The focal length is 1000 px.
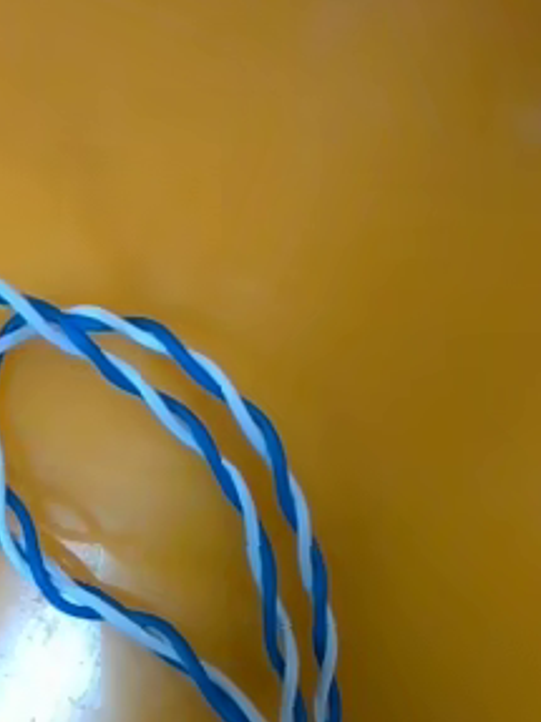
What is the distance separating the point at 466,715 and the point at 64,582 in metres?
0.039

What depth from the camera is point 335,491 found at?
0.085 meters

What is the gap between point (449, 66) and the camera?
79 millimetres

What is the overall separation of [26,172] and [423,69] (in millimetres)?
34

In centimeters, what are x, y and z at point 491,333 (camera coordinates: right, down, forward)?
(1.8, -0.2, 8.1)

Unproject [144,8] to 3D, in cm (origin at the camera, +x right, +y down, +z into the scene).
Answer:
(-1.0, -2.8, 8.3)

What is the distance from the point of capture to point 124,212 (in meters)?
0.085

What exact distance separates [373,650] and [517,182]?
42mm

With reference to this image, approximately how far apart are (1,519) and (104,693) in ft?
0.062

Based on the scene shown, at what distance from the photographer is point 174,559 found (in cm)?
8.9

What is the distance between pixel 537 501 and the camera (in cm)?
8.2

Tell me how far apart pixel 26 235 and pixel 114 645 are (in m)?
0.038

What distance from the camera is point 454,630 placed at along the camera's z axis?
0.279 ft

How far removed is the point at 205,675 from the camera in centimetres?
9.0

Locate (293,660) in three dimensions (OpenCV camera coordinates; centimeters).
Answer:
(0.2, 2.7, 8.8)

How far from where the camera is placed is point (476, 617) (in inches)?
3.32

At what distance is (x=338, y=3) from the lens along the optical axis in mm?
80

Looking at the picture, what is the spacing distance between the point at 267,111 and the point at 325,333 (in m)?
0.018
